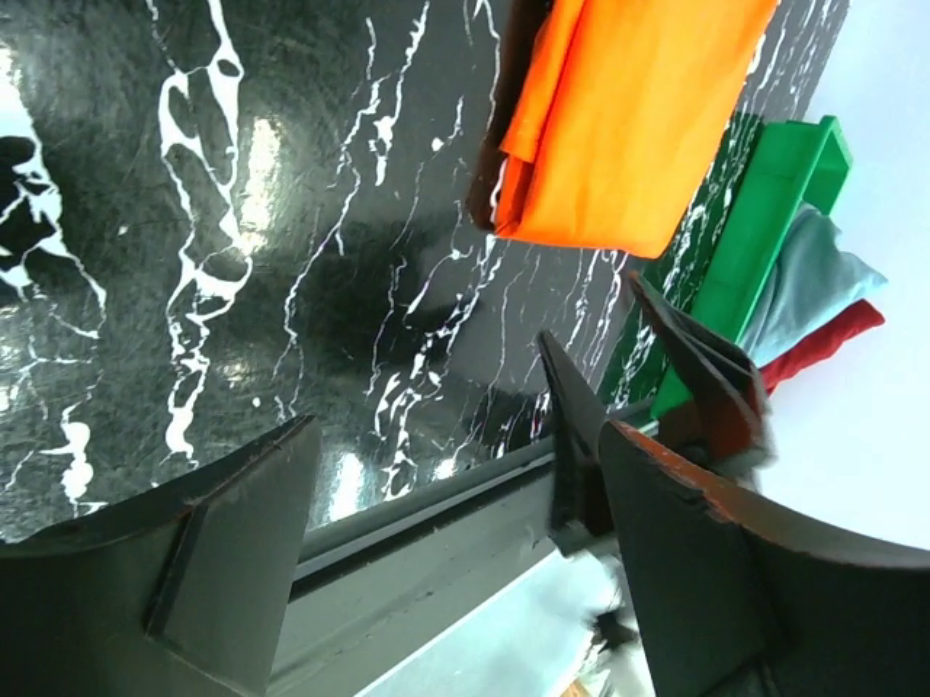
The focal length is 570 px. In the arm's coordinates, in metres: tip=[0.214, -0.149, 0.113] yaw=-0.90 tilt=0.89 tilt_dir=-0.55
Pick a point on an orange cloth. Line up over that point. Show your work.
Orange cloth: pixel (634, 80)
Where the gripper would land: (245, 300)
Error right in the picture ~ 0.218 m
Error up in the picture ~ 0.054 m
Picture right, in the arm's axes = (cos(yaw), sin(yaw)) = (cos(-0.90), sin(-0.90)) = (0.622, -0.783)
Picture up, in the arm's axes = (-sin(yaw), cos(yaw)) = (0.783, 0.622)
Move = error right * picture right + error up * picture up = 0.218 * (0.622, -0.783) + 0.054 * (0.783, 0.622) = (0.178, -0.137) m
Target = tip + move = (0.214, -0.149) + (0.178, -0.137) = (0.392, -0.286) m
Length of the move = sqrt(0.178**2 + (-0.137)**2) = 0.225 m
Lined up before moving (within 0.02 m)? 0.225 >= 0.02, so no
